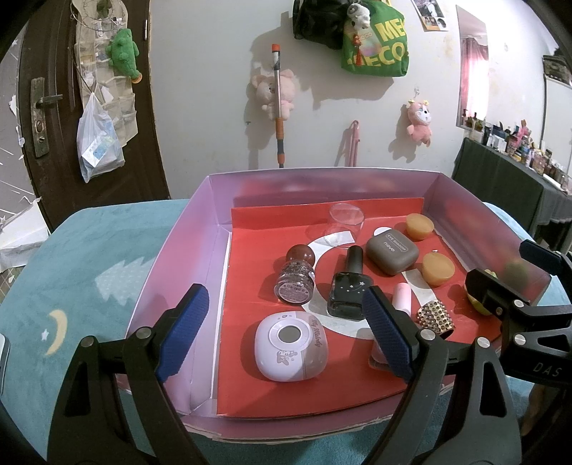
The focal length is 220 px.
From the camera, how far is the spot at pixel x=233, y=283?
193 mm.
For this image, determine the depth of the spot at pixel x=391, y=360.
69 mm.
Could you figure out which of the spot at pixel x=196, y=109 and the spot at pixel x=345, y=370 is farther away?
The spot at pixel x=196, y=109.
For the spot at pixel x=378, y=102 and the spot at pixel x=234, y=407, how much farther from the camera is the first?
821 mm.
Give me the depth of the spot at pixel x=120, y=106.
627 mm.
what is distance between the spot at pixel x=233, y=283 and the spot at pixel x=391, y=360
153 mm.
